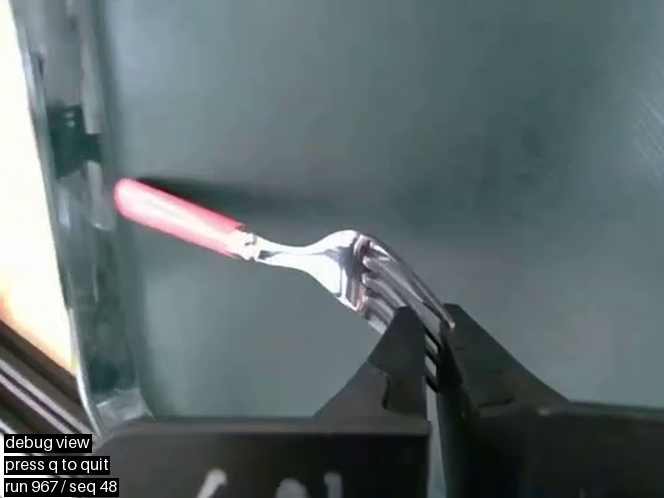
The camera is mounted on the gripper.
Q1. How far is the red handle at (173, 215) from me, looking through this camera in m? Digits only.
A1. 0.194

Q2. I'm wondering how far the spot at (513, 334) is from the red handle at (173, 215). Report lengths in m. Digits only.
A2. 0.145

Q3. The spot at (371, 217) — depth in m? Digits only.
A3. 0.172

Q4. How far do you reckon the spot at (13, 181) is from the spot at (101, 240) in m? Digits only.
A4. 0.067

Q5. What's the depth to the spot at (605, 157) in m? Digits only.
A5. 0.132

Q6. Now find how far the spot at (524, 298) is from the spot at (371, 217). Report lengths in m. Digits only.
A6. 0.064

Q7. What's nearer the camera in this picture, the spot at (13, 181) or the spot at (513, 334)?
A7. spot at (513, 334)

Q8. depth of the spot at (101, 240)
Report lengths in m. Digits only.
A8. 0.239

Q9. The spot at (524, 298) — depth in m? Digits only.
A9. 0.156

